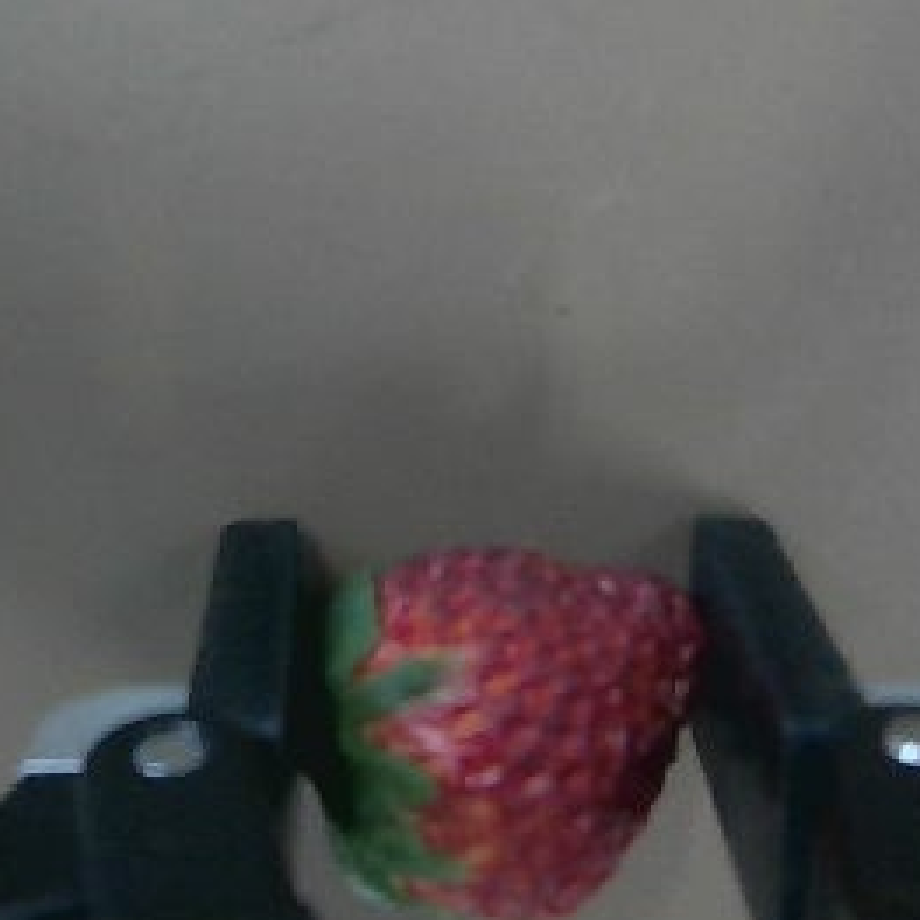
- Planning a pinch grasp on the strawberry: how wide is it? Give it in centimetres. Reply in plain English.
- I'd estimate 2.8 centimeters.
